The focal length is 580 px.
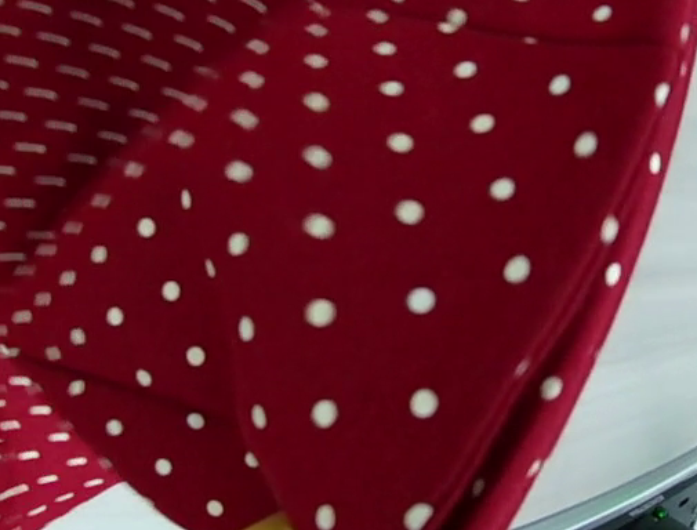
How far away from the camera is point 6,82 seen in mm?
132

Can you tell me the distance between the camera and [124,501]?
0.19 m

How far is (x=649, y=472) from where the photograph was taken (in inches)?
13.76

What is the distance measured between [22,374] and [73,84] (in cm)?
8.8

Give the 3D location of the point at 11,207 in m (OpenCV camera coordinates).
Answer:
(-0.096, -0.016, 0.145)

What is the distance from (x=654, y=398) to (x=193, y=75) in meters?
0.33

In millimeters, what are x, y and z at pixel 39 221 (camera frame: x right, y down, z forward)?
(-89, -13, 150)

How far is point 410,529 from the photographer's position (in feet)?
0.22

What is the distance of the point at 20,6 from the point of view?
12.5 cm

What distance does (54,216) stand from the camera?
0.15m

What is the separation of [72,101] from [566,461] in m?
0.30

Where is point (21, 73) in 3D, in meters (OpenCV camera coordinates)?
(-0.089, -0.053, 0.134)

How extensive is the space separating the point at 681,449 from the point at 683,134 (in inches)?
9.10

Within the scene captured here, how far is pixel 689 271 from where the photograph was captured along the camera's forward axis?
1.075ft

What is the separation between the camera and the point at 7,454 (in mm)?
158

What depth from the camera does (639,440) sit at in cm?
33.2
